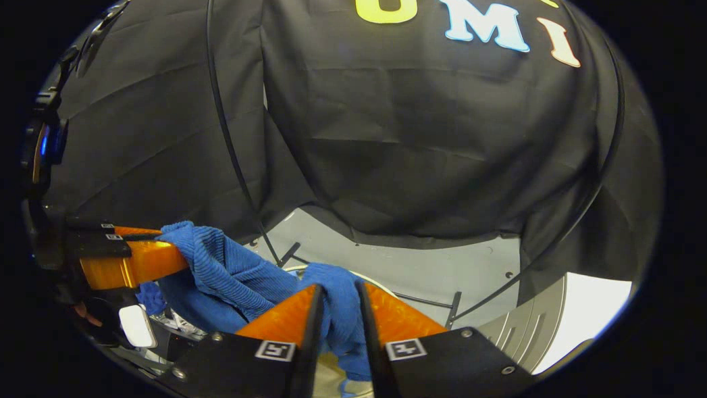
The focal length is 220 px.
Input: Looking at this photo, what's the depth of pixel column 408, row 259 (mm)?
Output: 1105 millimeters
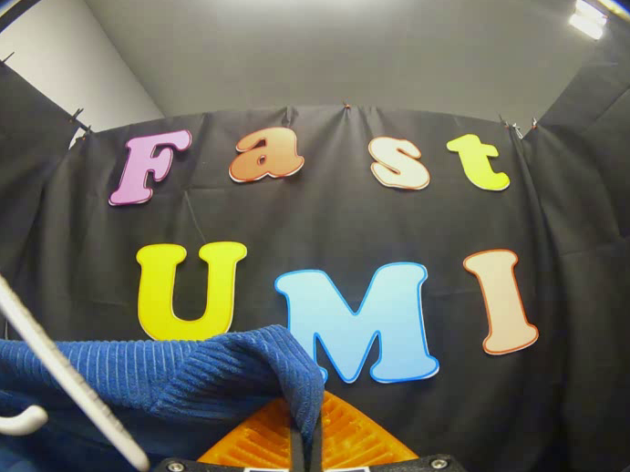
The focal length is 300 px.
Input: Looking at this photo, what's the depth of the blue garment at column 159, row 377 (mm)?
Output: 110 millimeters
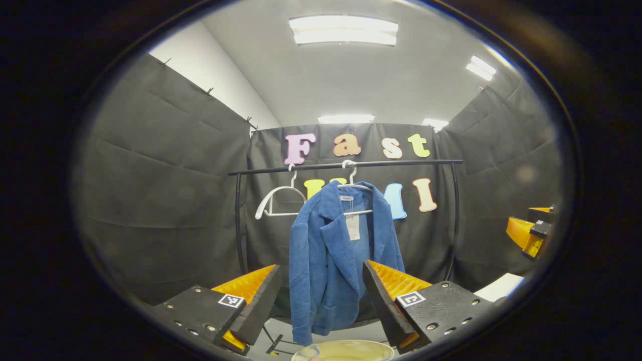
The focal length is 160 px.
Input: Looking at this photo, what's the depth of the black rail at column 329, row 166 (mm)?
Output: 576 millimeters
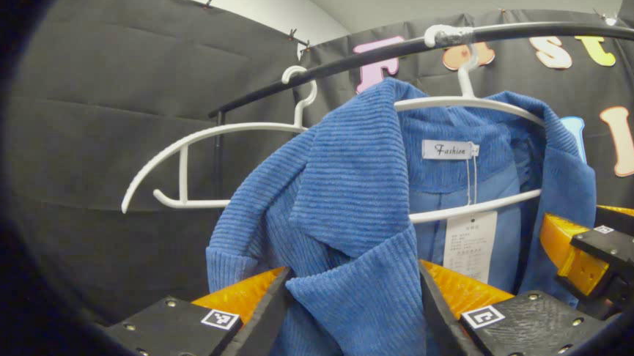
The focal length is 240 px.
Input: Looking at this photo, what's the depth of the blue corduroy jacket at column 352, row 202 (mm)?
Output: 132 millimeters
